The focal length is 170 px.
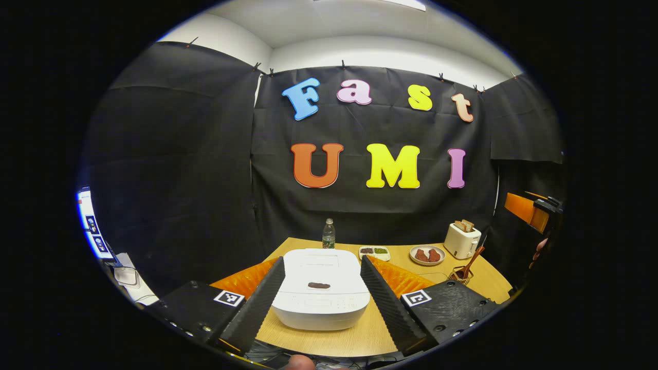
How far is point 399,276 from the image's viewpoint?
97mm

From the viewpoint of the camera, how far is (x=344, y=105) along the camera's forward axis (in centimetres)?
87.9

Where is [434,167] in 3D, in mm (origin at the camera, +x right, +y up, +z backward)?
(630, 145, -839)

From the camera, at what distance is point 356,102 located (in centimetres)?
86.4

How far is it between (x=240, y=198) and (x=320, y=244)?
560 mm

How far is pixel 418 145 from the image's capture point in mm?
853

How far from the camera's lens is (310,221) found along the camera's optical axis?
3.154 feet

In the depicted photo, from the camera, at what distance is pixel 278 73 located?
2.850ft

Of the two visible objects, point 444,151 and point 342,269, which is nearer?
point 342,269

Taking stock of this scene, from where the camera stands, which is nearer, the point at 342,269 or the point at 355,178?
the point at 342,269

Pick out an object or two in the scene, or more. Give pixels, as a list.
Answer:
- closed rice cooker [320,295]

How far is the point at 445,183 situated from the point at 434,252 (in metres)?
0.471

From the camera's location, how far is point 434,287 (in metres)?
0.065

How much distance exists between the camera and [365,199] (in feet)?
3.054

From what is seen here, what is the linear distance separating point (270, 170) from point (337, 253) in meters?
0.713

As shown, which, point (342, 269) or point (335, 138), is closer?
point (342, 269)

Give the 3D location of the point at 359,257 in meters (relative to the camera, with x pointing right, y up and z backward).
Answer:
(0.139, -0.362, -0.693)

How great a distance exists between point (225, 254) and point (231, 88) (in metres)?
1.132
